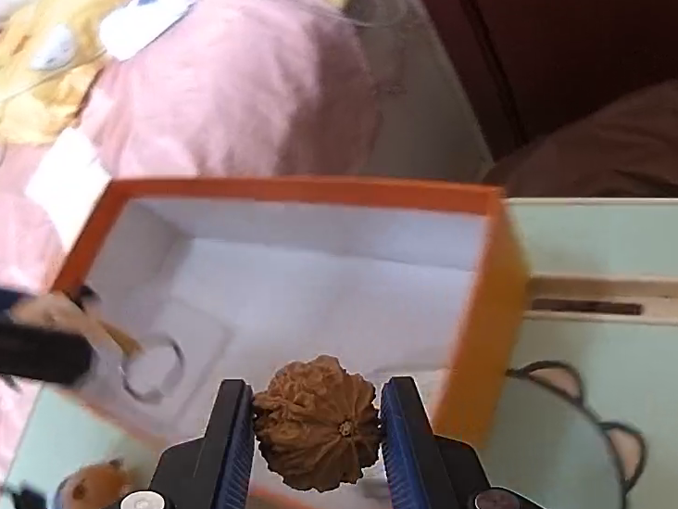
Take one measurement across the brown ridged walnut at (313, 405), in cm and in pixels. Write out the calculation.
Real span ≈ 2.9 cm
Edges: (308, 358), (324, 491)
Span in the image = √((324 - 308)² + (491 - 358)²) = 134 px
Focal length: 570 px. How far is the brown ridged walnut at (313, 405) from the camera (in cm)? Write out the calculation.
Depth = focal length × real span / span in the image = 570 × 2.9 / 134 = 12.3 cm
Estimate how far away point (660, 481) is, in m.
0.173
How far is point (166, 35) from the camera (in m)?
0.772
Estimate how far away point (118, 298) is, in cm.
34.8
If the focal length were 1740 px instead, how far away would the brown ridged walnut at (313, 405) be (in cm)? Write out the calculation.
Depth = focal length × real span / span in the image = 1740 × 2.9 / 134 = 37.7 cm
